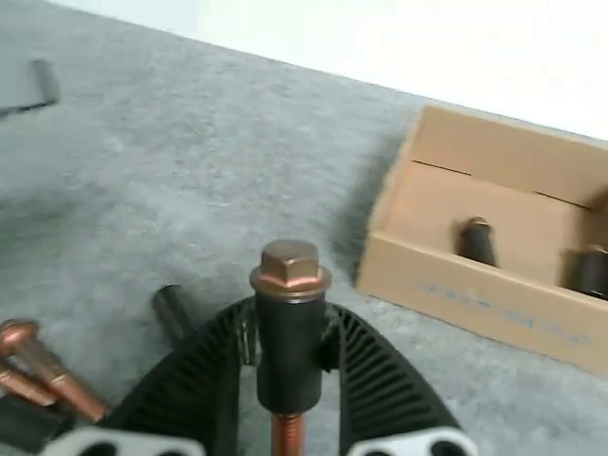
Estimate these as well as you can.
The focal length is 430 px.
Q1. How big is the depth gap between pixel column 234, row 276 and the pinched sleeved bolt at column 288, row 355? Answer in a sentence.
A1. Measured from the camera, pixel column 234, row 276 sits behind the pinched sleeved bolt at column 288, row 355 by 5.8 in.

Q2. what is distance between pixel column 102, row 214 and the pinched sleeved bolt at column 288, row 355
Answer in a sentence.
A2. Taking depth into account, pixel column 102, row 214 and the pinched sleeved bolt at column 288, row 355 are 9.0 in apart.

Q3. depth of pixel column 102, row 214
Answer in a sentence.
A3. Relative to the camera, pixel column 102, row 214 sits at a depth of 11.3 in.

Q4. Distance of pixel column 143, row 411 relative to pixel column 349, row 62? Answer in a sentence.
A4. Measured in 3D, the distance from pixel column 349, row 62 to pixel column 143, row 411 is 16.9 in.

